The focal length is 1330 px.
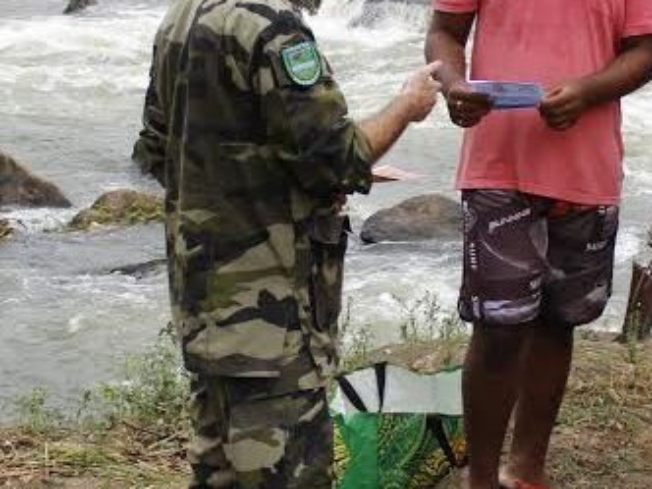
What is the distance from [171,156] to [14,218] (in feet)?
29.1

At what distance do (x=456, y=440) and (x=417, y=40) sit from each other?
1615cm

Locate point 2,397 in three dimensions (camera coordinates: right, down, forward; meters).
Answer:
(-1.84, 0.87, 7.68)

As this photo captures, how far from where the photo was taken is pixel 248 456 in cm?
265

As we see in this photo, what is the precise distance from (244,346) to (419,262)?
7.29 meters

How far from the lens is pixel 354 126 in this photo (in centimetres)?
261

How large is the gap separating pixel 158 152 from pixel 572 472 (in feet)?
5.98

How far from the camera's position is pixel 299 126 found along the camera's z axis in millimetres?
2503

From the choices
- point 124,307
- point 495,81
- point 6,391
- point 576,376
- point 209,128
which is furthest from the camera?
point 124,307

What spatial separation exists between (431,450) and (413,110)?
4.01ft

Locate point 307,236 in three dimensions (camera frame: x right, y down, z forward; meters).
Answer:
(-0.04, -0.02, 2.71)

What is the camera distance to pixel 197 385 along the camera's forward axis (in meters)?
2.76

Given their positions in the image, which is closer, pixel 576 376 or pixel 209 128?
pixel 209 128

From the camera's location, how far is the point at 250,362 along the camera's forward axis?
8.60 feet

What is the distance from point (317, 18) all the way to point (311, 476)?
19.5m

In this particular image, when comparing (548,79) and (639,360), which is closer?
(548,79)

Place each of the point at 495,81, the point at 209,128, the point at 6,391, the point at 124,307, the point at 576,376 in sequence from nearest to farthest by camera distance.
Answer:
the point at 209,128 < the point at 495,81 < the point at 576,376 < the point at 6,391 < the point at 124,307

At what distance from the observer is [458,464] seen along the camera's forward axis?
3.70 meters

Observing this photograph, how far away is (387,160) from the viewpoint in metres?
13.3

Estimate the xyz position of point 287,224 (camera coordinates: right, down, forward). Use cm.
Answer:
(-8, -4, 265)

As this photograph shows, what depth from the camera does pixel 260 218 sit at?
2.63 metres

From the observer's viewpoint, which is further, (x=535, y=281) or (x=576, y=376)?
(x=576, y=376)

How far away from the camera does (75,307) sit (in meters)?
9.20
